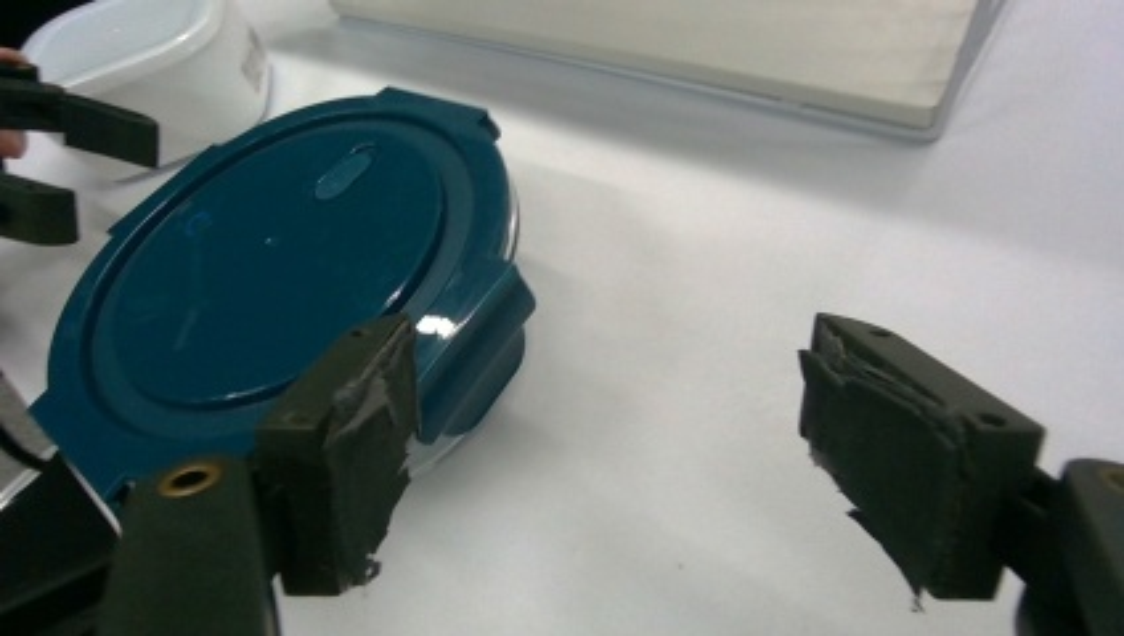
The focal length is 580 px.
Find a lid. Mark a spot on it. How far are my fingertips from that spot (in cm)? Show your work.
Where the fingertips would meet: pixel (606, 361), depth ~ 11.2 cm
Lid: pixel (330, 223), depth ~ 17.6 cm
Ahead = object depth - fingertip depth = 17.6 - 11.2 = 6.4 cm
Right of the fingertips ~ -7.9 cm
Down from the fingertips ~ -3.8 cm
Straight-line distance = sqrt(ahead**2 + right**2 + down**2) = sqrt(6.4**2 + (-7.9)**2 + (-3.8)**2) = 10.9 cm
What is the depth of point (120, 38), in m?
0.320
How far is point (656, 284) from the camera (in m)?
0.220
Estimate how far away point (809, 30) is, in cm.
26.5
